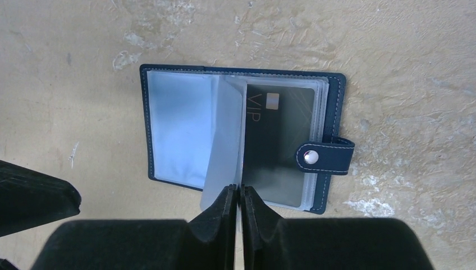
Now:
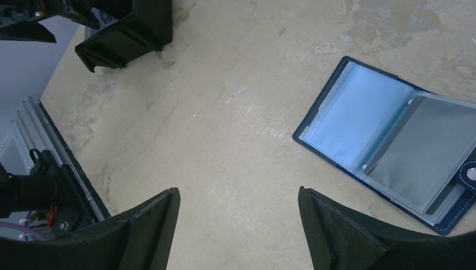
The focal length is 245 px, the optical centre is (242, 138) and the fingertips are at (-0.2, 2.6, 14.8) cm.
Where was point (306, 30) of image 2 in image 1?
[91, 45]
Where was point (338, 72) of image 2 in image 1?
[146, 87]
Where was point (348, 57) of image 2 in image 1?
[145, 64]
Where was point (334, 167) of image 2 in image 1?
[199, 191]
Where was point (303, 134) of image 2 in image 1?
[155, 171]
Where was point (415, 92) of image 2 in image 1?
[228, 78]
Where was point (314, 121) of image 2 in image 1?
[154, 154]
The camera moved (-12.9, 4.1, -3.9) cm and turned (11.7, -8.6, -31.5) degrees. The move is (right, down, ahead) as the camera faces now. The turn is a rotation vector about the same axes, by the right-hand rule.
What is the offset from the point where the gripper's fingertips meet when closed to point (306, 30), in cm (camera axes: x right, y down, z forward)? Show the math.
Match in image 1: (91, 45)
Lens distortion: small
Corrected for the turn = (91, 45) rotated by (-11.7, 8.6, 31.5) degrees = (193, 54)
Disparity in x = 193 - 306 = -113 px
Pixels from centre = 193 - 242 = -49 px
Depth = (focal length * move right - pixels from centre * move ahead) / disparity = (245 * (-12.9) - (-49) * (-3.9)) / (-113) = (-3160.5 - 191.1) / (-113) = -3351.6 / (-113) = 29.7 cm
Right of the camera = (x - centre x) * depth / focal length = (306 - 242) * 29.7 / 245 = 7.8 cm
Down from the camera = (y - centre y) * depth / focal length = (30 - 138) * 29.7 / 245 = -13.1 cm
Offset = (right, down, depth) - fingertips = (7.8, -13.1, 29.7) - (-0.2, 2.6, 14.8) = (8.0, -15.7, 14.9) cm
Between the fingers? no
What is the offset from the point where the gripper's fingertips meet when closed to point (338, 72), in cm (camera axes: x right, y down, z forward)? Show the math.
Match in image 1: (146, 87)
Lens distortion: small
Corrected for the turn = (146, 87) rotated by (-11.7, 8.6, 31.5) degrees = (212, 107)
Disparity in x = 212 - 338 = -126 px
Pixels from centre = 212 - 242 = -30 px
Depth = (focal length * move right - pixels from centre * move ahead) / disparity = (245 * (-12.9) - (-30) * (-3.9)) / (-126) = (-3160.5 - 117) / (-126) = -3277.5 / (-126) = 26.0 cm
Right of the camera = (x - centre x) * depth / focal length = (338 - 242) * 26.0 / 245 = 10.2 cm
Down from the camera = (y - centre y) * depth / focal length = (72 - 138) * 26.0 / 245 = -7.0 cm
Offset = (right, down, depth) - fingertips = (10.2, -7.0, 26.0) - (-0.2, 2.6, 14.8) = (10.4, -9.6, 11.2) cm
Between the fingers? no
